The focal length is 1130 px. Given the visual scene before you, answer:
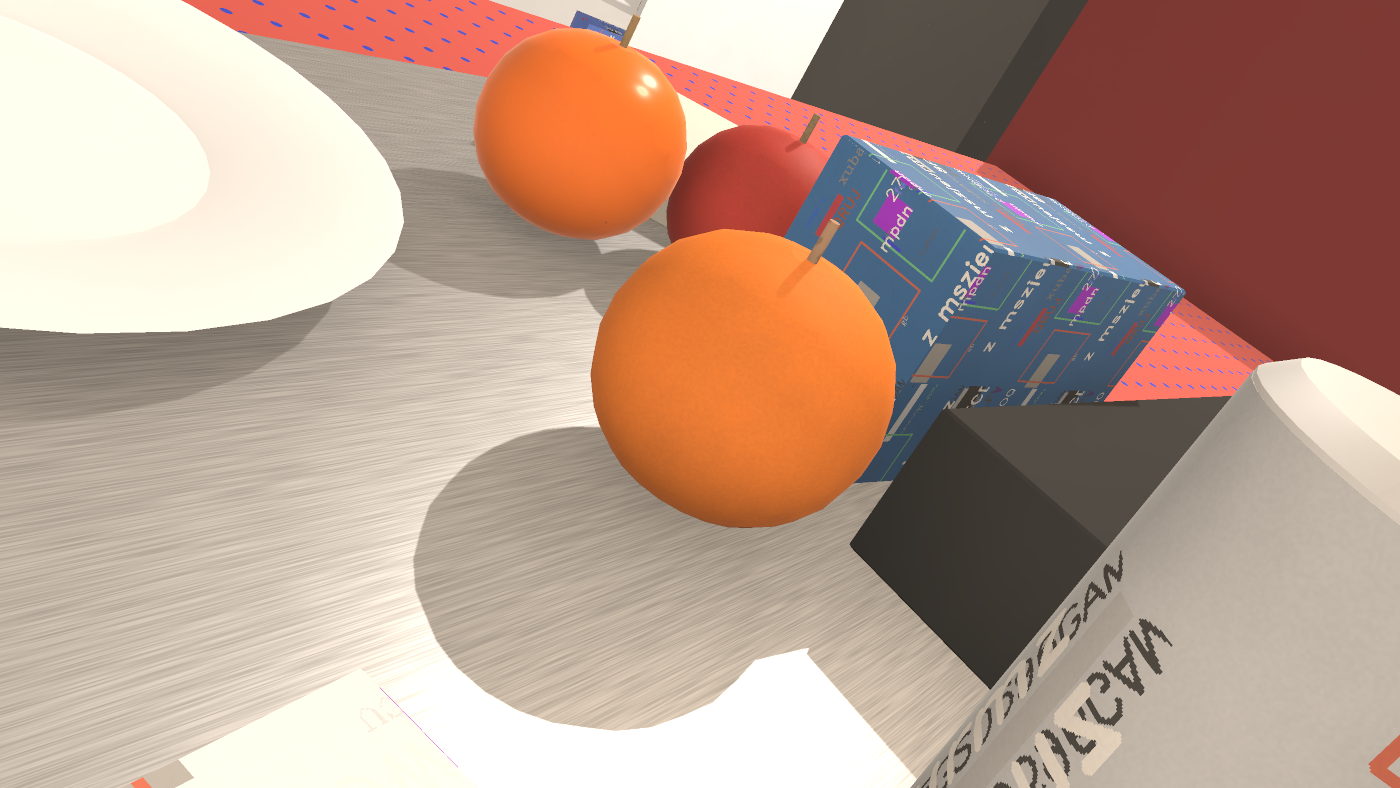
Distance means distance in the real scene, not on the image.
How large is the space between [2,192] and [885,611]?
216mm

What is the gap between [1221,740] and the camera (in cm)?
14.1

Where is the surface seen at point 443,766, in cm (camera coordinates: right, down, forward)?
(-2.8, 4.1, 12.3)

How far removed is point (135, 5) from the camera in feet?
1.084

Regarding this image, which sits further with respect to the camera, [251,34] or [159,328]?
[251,34]

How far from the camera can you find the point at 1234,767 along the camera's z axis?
0.139 metres

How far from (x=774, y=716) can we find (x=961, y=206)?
15.7 cm

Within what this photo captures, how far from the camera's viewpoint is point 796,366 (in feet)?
0.753

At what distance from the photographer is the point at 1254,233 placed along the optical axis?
871 millimetres

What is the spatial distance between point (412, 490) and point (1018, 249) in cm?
17.0

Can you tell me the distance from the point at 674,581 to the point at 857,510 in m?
0.085

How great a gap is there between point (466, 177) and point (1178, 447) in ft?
0.796

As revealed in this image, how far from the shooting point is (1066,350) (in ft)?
1.149

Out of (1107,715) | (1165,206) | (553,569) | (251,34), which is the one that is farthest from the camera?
(1165,206)

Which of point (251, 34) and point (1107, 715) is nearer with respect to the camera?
point (1107, 715)

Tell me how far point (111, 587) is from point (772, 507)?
12.7cm

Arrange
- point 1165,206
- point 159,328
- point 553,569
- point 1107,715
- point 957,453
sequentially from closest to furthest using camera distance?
1. point 1107,715
2. point 159,328
3. point 553,569
4. point 957,453
5. point 1165,206

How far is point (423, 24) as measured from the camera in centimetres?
51.2

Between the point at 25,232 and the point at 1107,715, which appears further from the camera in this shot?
the point at 25,232

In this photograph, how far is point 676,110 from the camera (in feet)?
1.159

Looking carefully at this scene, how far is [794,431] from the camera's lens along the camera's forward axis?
9.10 inches

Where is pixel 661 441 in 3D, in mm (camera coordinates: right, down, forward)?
(-8, 10, 236)

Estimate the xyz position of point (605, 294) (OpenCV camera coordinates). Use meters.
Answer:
(-0.029, -0.031, 0.351)
